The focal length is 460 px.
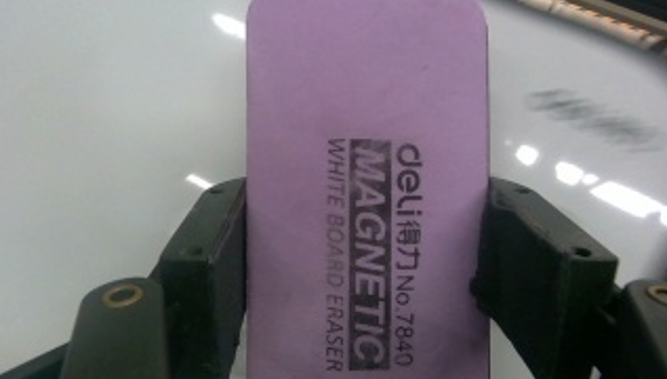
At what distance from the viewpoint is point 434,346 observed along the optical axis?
92 mm

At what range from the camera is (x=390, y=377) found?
0.09m

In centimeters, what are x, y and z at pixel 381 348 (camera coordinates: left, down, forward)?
(-1.0, 3.2, 9.1)

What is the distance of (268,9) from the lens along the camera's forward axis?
96 millimetres

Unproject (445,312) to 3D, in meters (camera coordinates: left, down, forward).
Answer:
(-0.022, 0.025, 0.093)

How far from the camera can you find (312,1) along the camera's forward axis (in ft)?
0.32

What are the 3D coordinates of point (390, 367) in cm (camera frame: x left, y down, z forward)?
(-1.1, 3.5, 9.1)

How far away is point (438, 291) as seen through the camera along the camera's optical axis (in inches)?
3.67

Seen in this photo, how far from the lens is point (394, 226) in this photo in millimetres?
93

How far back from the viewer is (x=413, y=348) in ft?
0.30

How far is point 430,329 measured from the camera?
0.09m

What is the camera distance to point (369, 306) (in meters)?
0.09
